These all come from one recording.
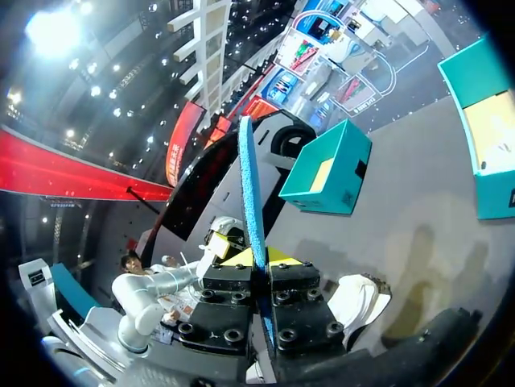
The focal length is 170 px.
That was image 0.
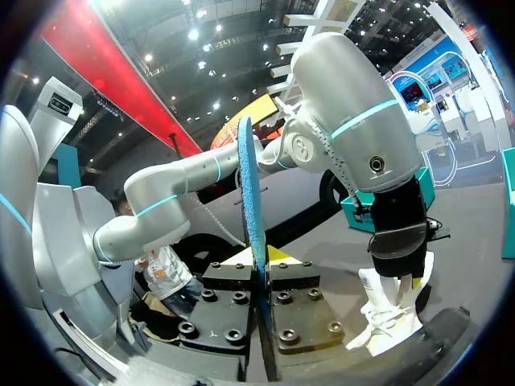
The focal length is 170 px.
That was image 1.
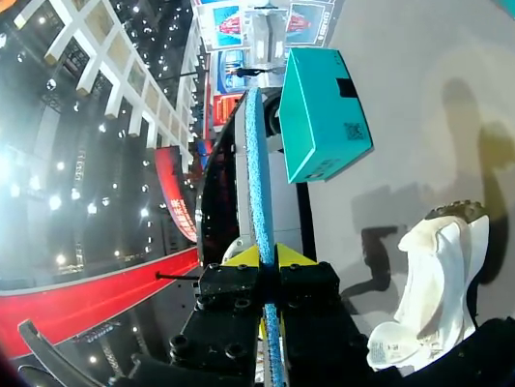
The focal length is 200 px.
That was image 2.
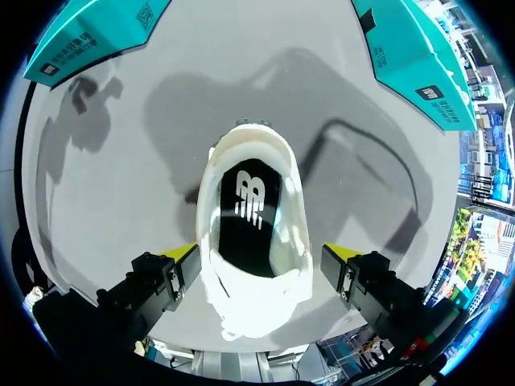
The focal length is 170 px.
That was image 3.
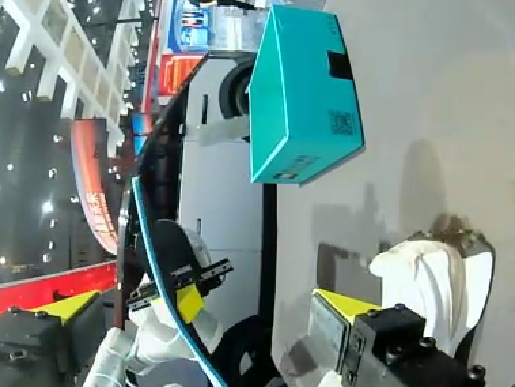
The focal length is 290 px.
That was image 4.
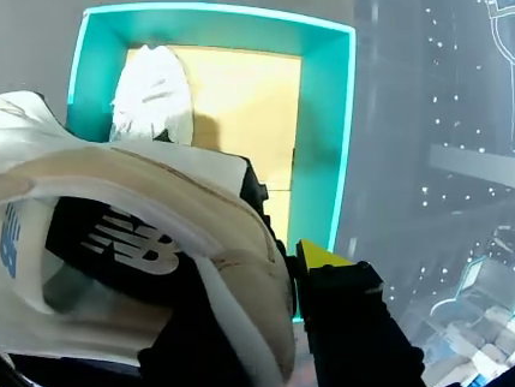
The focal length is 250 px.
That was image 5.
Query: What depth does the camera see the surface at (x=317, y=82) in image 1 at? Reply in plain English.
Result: Judging by eye, the surface at (x=317, y=82) in image 1 is 0.15 metres from the camera.
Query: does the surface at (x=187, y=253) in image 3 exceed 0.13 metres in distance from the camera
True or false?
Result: false
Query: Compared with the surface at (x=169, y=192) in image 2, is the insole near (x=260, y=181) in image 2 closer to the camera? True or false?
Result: true
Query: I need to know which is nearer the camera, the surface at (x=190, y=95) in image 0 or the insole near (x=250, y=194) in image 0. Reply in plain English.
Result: Between the insole near (x=250, y=194) in image 0 and the surface at (x=190, y=95) in image 0, the nearer to the camera turns out to be the insole near (x=250, y=194) in image 0.
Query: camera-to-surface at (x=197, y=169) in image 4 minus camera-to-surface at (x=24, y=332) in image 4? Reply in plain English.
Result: The front-to-back separation from the surface at (x=24, y=332) in image 4 back to the surface at (x=197, y=169) in image 4 is 2.65 metres.
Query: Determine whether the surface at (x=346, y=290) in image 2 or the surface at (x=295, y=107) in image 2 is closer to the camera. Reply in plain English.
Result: In the depth comparison of the surface at (x=346, y=290) in image 2 and the surface at (x=295, y=107) in image 2, the closer one is the surface at (x=346, y=290) in image 2.
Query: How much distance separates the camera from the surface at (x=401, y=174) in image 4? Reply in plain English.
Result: The surface at (x=401, y=174) in image 4 is at a depth of 0.37 metres.
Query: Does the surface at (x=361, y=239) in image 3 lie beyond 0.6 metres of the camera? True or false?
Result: false
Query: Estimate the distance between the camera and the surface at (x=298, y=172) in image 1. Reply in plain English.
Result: Measured from the camera, the surface at (x=298, y=172) in image 1 is 2.74 metres away.
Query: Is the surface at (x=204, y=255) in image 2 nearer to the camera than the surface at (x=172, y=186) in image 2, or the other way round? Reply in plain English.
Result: The nearer to the camera, of the surface at (x=172, y=186) in image 2 and the surface at (x=204, y=255) in image 2, is the surface at (x=204, y=255) in image 2.
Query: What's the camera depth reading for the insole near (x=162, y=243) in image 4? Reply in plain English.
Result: Measured from the camera, the insole near (x=162, y=243) in image 4 is 0.33 metres away.
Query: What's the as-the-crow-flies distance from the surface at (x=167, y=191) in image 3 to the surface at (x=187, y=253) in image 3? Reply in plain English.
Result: distance from the surface at (x=167, y=191) in image 3 to the surface at (x=187, y=253) in image 3 is roughly 0.13 metres
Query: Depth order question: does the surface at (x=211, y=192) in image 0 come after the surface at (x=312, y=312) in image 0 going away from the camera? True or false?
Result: true
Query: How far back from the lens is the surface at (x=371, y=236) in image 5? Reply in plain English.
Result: Measured from the camera, the surface at (x=371, y=236) in image 5 is 0.47 metres away.
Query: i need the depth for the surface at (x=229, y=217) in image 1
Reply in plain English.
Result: The surface at (x=229, y=217) in image 1 has a depth from the camera of 2.61 metres.
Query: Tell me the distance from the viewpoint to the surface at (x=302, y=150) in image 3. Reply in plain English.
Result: The surface at (x=302, y=150) in image 3 sits 0.21 metres from the camera.
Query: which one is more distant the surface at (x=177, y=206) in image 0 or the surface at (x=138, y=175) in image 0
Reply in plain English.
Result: From the camera's viewpoint, the farther of the surface at (x=177, y=206) in image 0 and the surface at (x=138, y=175) in image 0 is the surface at (x=138, y=175) in image 0.
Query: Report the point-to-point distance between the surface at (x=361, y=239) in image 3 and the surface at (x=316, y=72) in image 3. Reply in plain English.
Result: The estimated distance from the surface at (x=316, y=72) in image 3 to the surface at (x=361, y=239) in image 3 is 0.28 metres.
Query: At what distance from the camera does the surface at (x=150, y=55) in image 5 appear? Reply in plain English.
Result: The image puts the surface at (x=150, y=55) in image 5 at a depth of 0.26 metres.
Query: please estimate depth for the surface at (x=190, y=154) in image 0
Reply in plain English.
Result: The surface at (x=190, y=154) in image 0 sits 6.40 metres from the camera.
